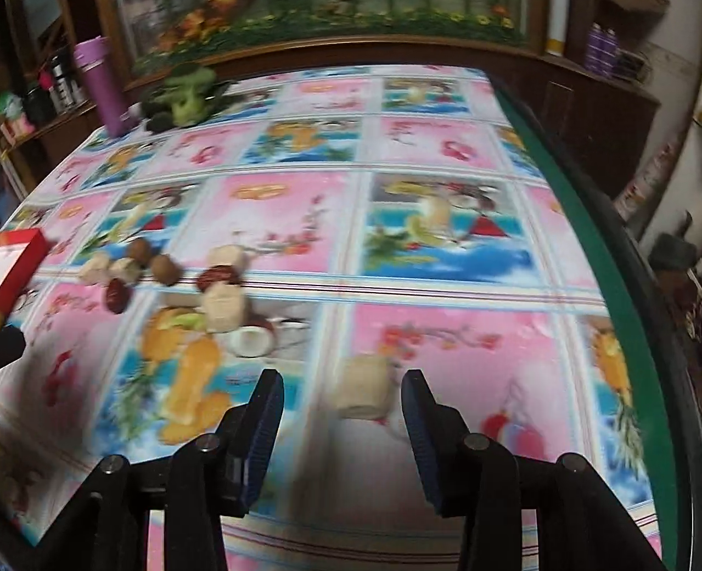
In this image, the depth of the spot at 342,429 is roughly fifteen centimetres.
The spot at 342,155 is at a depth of thirty-two centimetres.
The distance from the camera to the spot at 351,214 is twenty-five centimetres.
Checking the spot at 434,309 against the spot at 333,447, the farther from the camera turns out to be the spot at 434,309.
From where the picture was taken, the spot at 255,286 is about twenty-one centimetres away.
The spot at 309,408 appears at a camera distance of sixteen centimetres.
